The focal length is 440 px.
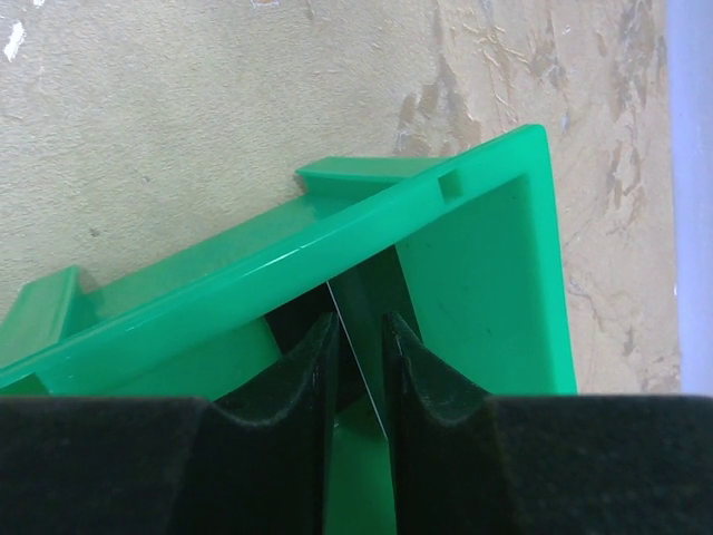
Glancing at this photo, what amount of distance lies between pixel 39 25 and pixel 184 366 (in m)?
0.108

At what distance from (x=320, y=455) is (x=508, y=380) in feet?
0.293

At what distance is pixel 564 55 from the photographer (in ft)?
0.740

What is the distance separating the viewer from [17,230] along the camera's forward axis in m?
0.123

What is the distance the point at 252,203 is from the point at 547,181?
0.320 feet

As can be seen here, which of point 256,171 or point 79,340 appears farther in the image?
point 256,171

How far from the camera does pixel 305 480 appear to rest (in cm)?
7.4

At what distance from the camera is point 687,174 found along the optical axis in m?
0.320

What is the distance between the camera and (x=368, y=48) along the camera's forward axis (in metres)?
0.168

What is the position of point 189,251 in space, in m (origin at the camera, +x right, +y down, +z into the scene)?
(-0.057, -0.007, 0.143)

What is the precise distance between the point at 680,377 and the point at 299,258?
43.4 cm

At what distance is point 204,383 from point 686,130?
0.352 m

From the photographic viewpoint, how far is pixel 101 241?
0.441ft

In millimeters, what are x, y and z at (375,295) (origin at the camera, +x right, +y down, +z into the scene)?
(5, 9, 172)

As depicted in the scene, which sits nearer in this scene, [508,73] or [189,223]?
[189,223]

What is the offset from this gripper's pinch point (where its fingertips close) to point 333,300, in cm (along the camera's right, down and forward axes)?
(-1.1, -0.5, 2.6)

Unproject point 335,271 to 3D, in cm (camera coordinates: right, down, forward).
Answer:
(-0.6, 0.0, 9.0)

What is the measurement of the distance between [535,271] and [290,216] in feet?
0.252

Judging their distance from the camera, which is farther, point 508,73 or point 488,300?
point 508,73

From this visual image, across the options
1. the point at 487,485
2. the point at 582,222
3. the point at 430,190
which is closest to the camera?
the point at 487,485

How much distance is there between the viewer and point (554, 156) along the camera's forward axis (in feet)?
0.780

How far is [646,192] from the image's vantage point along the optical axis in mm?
295

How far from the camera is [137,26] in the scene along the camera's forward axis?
5.04 inches

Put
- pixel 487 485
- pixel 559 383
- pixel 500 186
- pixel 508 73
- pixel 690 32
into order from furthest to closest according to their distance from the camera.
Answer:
pixel 690 32 → pixel 508 73 → pixel 559 383 → pixel 500 186 → pixel 487 485

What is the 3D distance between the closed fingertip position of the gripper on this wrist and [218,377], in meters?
0.058

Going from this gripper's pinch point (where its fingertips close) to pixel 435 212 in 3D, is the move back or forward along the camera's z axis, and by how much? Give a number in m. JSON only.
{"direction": "back", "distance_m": 0.050}

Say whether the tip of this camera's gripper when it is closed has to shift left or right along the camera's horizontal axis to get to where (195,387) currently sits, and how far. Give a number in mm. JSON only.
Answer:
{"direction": "left", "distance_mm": 59}
